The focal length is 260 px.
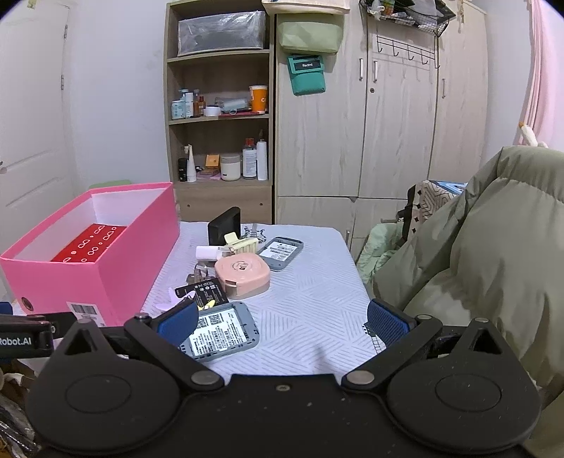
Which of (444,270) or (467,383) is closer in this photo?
(467,383)

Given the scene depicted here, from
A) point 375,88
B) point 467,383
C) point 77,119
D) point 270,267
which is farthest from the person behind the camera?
point 77,119

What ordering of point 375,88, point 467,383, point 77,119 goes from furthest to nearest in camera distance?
point 77,119
point 375,88
point 467,383

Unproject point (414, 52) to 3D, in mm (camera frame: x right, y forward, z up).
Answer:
(654, 930, 951)

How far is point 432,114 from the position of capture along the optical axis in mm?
1094

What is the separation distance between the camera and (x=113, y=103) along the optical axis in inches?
48.63

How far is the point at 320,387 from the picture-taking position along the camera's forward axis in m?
0.055

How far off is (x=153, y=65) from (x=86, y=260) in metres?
1.420

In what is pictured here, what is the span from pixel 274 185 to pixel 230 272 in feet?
3.164

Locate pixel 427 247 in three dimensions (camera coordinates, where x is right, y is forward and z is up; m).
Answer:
(0.321, 0.524, -0.007)

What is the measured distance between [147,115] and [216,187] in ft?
2.389

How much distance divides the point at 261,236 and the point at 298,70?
818mm

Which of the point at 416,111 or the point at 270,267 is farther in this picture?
the point at 416,111

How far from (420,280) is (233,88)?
1.288 meters

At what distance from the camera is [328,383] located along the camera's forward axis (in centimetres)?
5.6

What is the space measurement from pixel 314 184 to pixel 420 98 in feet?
2.395

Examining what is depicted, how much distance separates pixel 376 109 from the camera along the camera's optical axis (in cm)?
107.2

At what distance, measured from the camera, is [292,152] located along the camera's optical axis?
1150 mm

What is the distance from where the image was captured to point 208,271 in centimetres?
40.4

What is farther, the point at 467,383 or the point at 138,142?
the point at 138,142

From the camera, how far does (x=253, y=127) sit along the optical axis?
1.370m

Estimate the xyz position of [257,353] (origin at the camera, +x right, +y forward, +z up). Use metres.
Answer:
(-0.027, 0.273, -0.121)

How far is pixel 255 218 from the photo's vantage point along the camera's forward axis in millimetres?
1307
